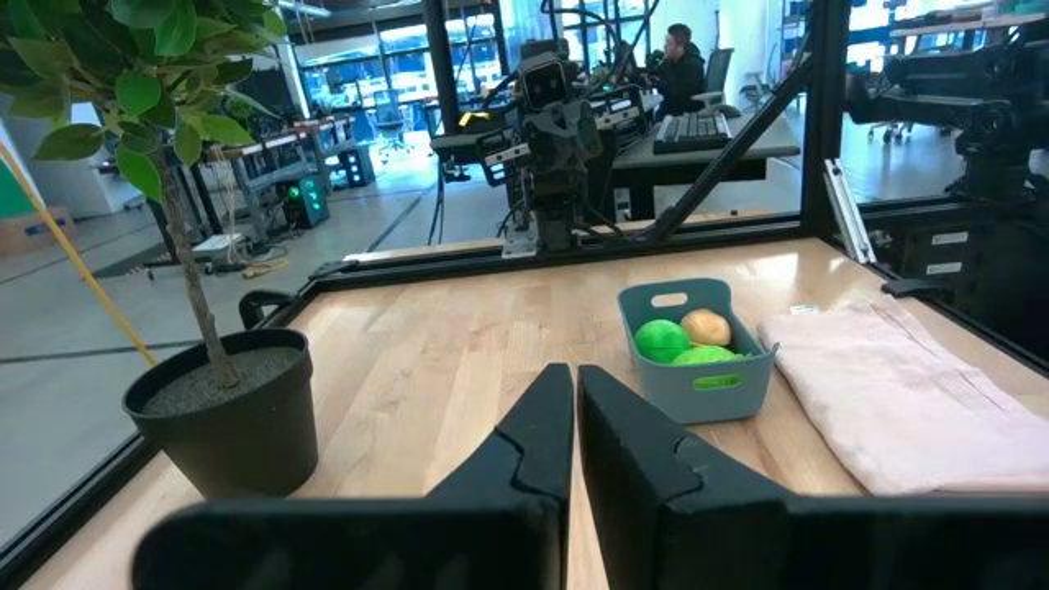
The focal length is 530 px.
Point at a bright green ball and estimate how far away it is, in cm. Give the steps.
Position in the image: (661, 338)
Opposite edges: (641, 355), (679, 326)
Size in the image = √((679 − 641)² + (355 − 326)²) = 48 px
Physical size ≈ 4.0 cm
Distance = focal length × physical size / size in the image = 530 × 4.0 / 48 = 44.2 cm
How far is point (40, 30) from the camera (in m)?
0.242
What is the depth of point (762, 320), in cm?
49.2
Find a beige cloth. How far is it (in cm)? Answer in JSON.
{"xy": [926, 431], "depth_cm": 32.8}
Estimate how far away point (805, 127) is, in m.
0.683
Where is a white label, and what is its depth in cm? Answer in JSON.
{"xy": [953, 267], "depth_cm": 71.8}
